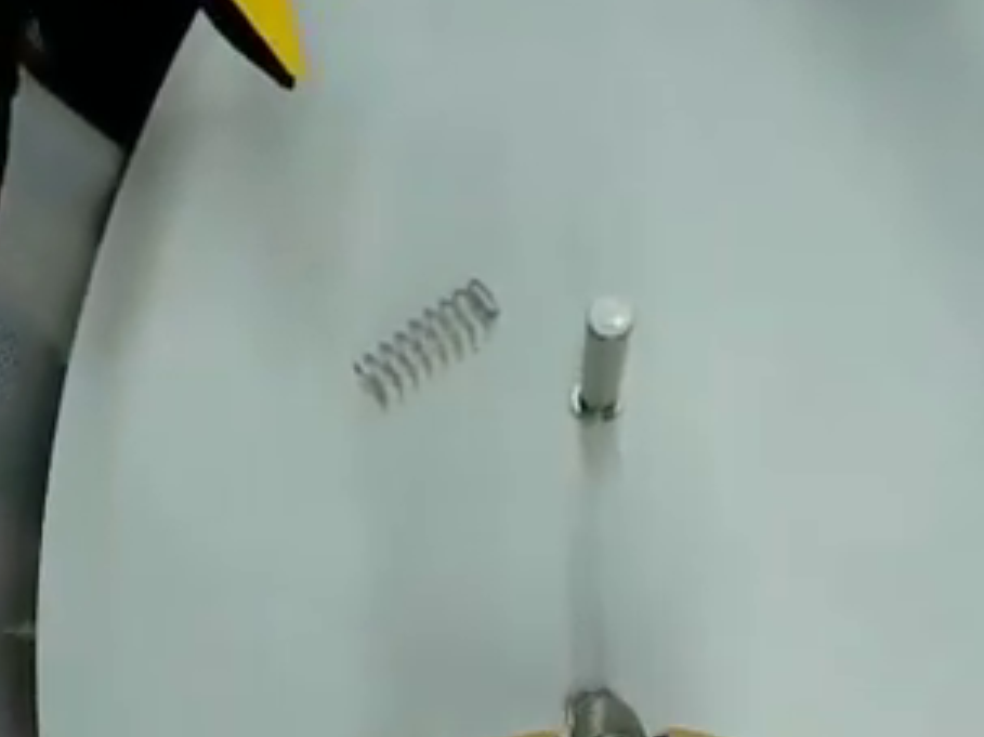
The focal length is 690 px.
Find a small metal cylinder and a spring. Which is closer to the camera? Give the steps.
Small metal cylinder: at (605, 345), depth ≈ 17.3 cm
Spring: at (446, 336), depth ≈ 22.8 cm
Depths: 17.3 < 22.8
Answer: small metal cylinder
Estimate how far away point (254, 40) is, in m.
0.146
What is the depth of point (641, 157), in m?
0.260
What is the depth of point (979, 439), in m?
0.226
